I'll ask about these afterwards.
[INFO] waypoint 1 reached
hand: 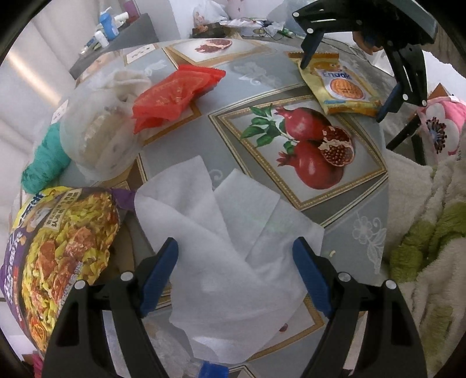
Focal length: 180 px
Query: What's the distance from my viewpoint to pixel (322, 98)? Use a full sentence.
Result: The z-distance from the camera to pixel (322, 98) is 5.9 in.
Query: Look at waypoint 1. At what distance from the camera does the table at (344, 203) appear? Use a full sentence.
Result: The table at (344, 203) has a depth from the camera of 5.0 in.
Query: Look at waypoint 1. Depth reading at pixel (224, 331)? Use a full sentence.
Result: The camera is separated from pixel (224, 331) by 4.2 in.
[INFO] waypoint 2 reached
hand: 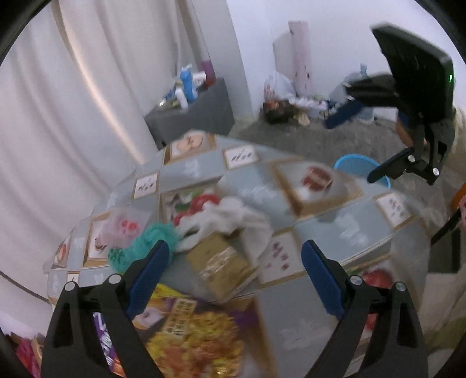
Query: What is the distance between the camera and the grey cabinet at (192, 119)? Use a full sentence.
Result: In this image, the depth of the grey cabinet at (192, 119) is roughly 32.3 in.
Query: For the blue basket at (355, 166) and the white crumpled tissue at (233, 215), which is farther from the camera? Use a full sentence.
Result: When the blue basket at (355, 166) and the white crumpled tissue at (233, 215) are compared by camera distance, the farther is the blue basket.
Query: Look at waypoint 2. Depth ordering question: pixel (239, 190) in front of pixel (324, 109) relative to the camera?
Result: yep
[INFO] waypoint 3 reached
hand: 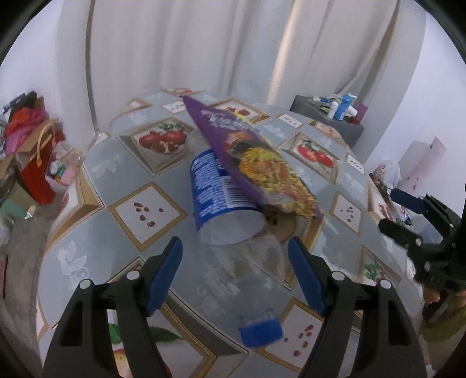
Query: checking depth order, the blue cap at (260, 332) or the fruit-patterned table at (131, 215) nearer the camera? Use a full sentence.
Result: Out of the blue cap at (260, 332) and the fruit-patterned table at (131, 215), closest to the camera is the blue cap.
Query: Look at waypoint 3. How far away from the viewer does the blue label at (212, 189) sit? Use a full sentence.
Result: The estimated depth of the blue label at (212, 189) from the camera is 5.9 in.
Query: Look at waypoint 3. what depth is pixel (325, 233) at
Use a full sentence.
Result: Pixel (325, 233) sits 8.7 in from the camera.
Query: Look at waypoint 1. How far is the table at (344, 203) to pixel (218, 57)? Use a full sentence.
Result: The segment joining the table at (344, 203) and pixel (218, 57) has a length of 8.9 in.
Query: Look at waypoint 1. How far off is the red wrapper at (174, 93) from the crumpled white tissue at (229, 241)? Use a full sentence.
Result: Between the crumpled white tissue at (229, 241) and the red wrapper at (174, 93), the distance is 5.6 in.
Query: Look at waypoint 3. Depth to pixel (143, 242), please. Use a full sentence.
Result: Pixel (143, 242) sits 6.4 in from the camera.
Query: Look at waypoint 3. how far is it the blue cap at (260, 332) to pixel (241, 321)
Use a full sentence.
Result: Pixel (241, 321) lies at a distance from the blue cap at (260, 332) of about 1.5 in.
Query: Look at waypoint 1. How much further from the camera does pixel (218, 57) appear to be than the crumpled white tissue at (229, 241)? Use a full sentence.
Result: The depth offset of pixel (218, 57) relative to the crumpled white tissue at (229, 241) is 2.5 in.
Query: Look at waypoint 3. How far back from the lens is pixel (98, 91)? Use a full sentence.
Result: Pixel (98, 91) sits 28.8 in from the camera.
